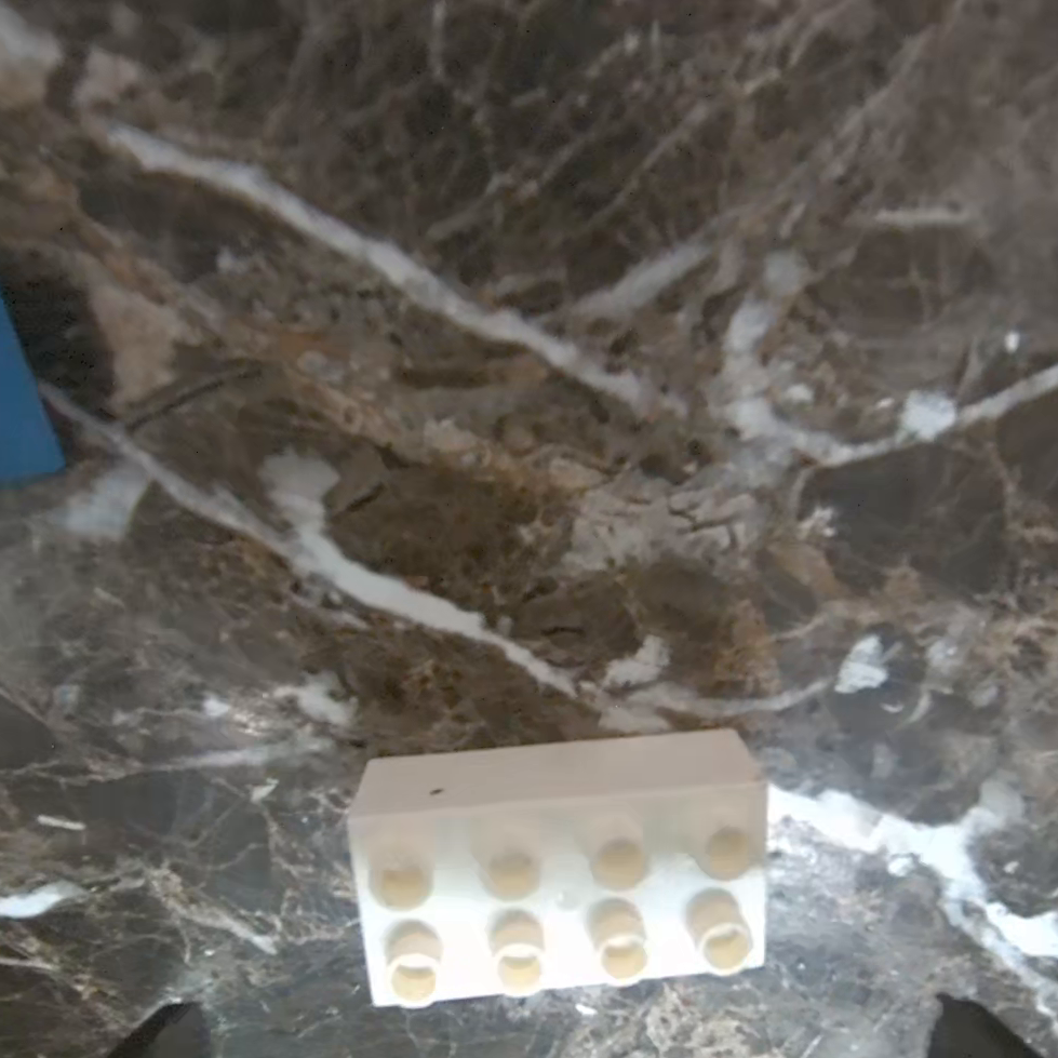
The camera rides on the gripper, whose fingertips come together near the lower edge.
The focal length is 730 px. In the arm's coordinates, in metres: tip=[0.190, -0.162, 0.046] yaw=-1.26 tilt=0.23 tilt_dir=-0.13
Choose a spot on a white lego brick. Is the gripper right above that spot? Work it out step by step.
White lego brick: at (541, 864)
Going straight down, the gripper lands at: (554, 946)
Error right in the picture ≈ -0.002 m
Error up in the picture ≈ 0.014 m
Picture right, in the arm's axes = (cos(yaw), sin(yaw)) = (cos(-1.26), sin(-1.26)) = (0.306, -0.952)
Picture up, in the arm's axes = (-sin(yaw), cos(yaw)) = (0.952, 0.306)
Move = error right × picture right + error up × picture up = -0.002 × (0.306, -0.952) + 0.014 × (0.952, 0.306) = (0.013, 0.006) m
New position = tip + move = (0.190, -0.162) + (0.013, 0.006) = (0.203, -0.156) m
Distance to move = √(0.013² + 0.006²) = 0.014 m
Lined up (within 0.02 m)? 0.014 < 0.02, so yes
